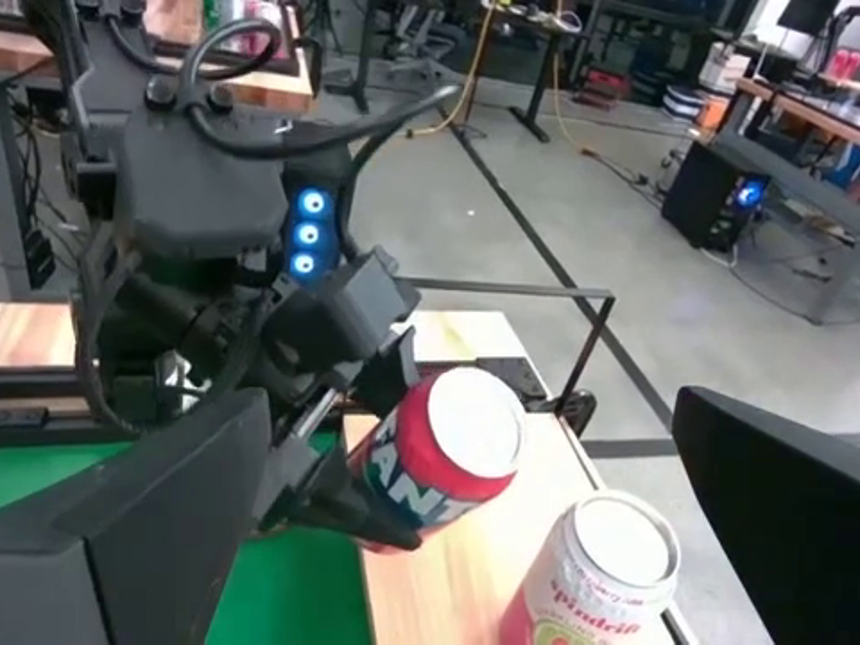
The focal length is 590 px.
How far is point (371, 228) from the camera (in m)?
2.629
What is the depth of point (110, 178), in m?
0.258
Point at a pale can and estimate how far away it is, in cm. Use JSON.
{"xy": [604, 572], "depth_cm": 26.9}
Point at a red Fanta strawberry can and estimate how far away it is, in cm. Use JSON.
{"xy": [438, 454], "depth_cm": 25.4}
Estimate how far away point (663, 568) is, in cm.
27.6
